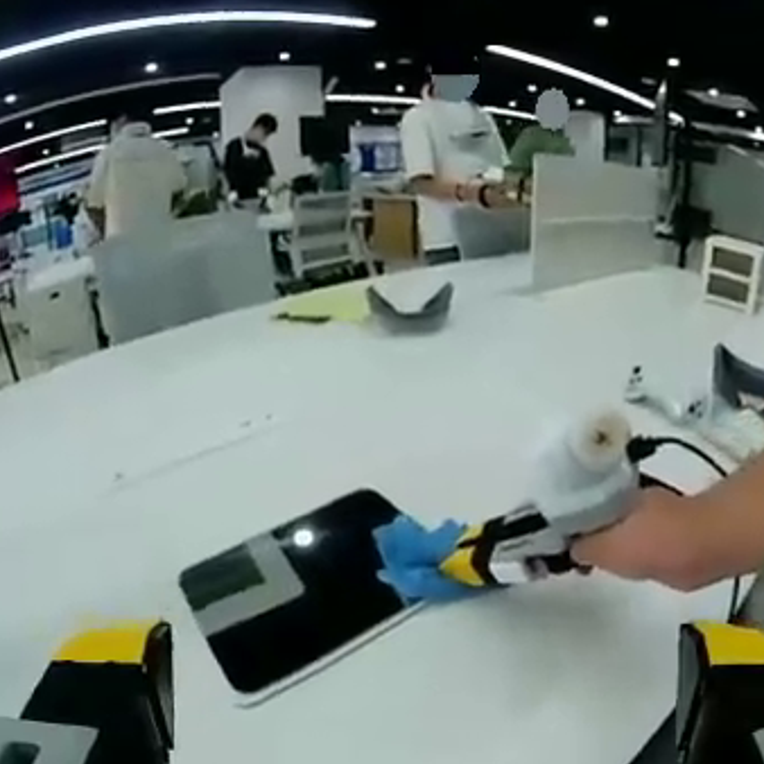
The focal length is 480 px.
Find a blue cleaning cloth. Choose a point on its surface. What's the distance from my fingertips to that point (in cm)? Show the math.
Where the fingertips would meet: pixel (406, 605), depth ≈ 12.4 cm
Blue cleaning cloth: pixel (410, 548), depth ≈ 40.8 cm
Forward = object depth - fingertip depth = 40.8 - 12.4 = 28.4 cm
Right of the fingertips ≈ -0.3 cm
Down from the fingertips ≈ 6.1 cm
Straight-line distance = √(forward² + right² + down²) = √(28.4² + (-0.3)² + 6.1²) = 29.0 cm
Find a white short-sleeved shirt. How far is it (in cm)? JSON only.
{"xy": [455, 145], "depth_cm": 143.9}
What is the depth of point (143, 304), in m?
1.039
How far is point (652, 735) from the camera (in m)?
0.264
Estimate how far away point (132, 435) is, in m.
0.635
